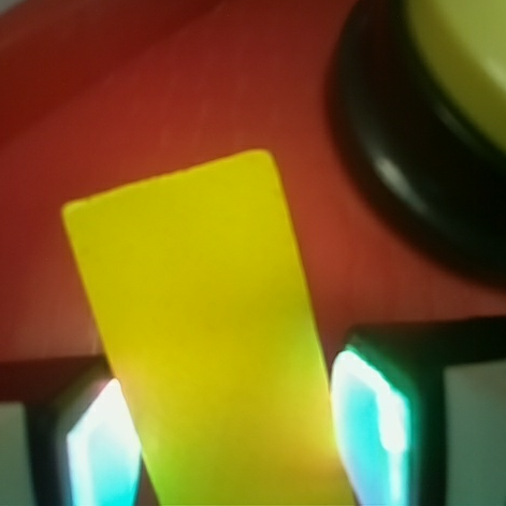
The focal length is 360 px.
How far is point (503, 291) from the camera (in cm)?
7.4
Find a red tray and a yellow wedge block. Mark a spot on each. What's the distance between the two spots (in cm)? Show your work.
Red tray: pixel (35, 150), depth: about 7.6 cm
Yellow wedge block: pixel (202, 345), depth: about 5.6 cm
Difference in the image plane: about 5.3 cm
Depth difference = 7.6 - 5.6 = 2.0 cm
Straight-line distance = sqrt(difference in the image plane^2 + depth difference^2) = sqrt(5.3^2 + 2.0^2) = 5.7 cm
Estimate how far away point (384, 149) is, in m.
0.065
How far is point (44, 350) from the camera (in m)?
0.066
